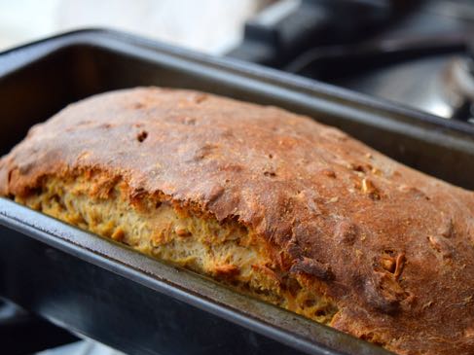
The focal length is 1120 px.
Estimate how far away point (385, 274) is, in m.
0.492
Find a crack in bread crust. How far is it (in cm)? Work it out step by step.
Pixel: (176, 239)
Endpoints: (42, 181), (334, 303)
Size in pixels = sqrt((334 - 42)^2 + (303 - 181)^2) = 316 px
Real size: about 14.6 cm
Depth = focal length * real size / size in pixels = 1120 * 14.6 / 316 = 51.7 cm
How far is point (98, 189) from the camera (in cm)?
52.3
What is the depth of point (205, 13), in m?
0.891
